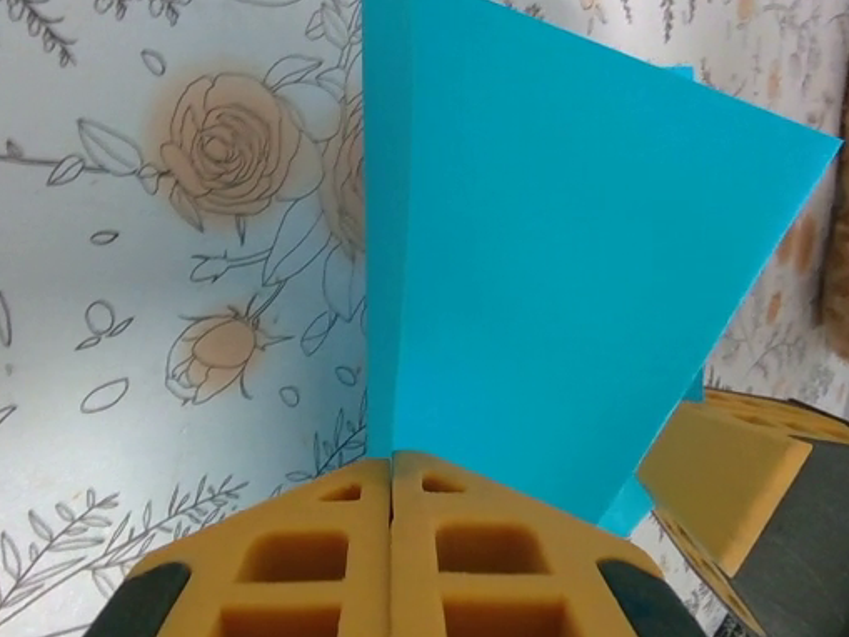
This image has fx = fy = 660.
Prompt: Gripper pointing at the floral cloth located at [109, 239] with under 4.1 centimetres of offset from its axis?
Response: No.

Prompt: The blue paper located at [579, 209], relative to the gripper: left side or right side? Tell me briefly.
Response: Right for the blue paper located at [579, 209].

Prompt: In the eye-in-hand camera, how far vertically is the blue paper located at [579, 209] from the gripper's approach line (centimetres)? Tell me briefly.
Response: Offset is 2.7 centimetres up.

Prompt: Along the approach axis only, how far from the fingertips to the floral cloth located at [109, 239] (centimetres)? Tell me briefly.
Response: 2.8 centimetres forward.

Prompt: How far is it, along the gripper's heading, from the fingertips to the blue paper located at [579, 209] (centimetres)? Tell me briefly.
Response: Roughly 3.9 centimetres.

